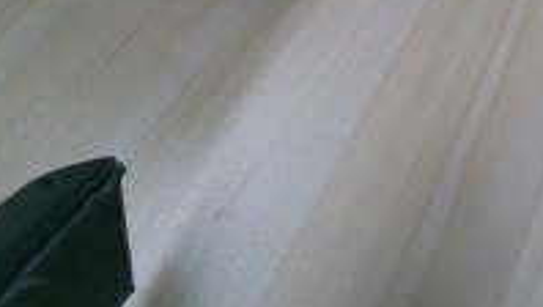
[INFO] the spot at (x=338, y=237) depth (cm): 12.7
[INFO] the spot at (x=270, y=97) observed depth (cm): 13.9
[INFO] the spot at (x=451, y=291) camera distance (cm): 12.3
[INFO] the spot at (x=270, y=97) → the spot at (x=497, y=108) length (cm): 5.5
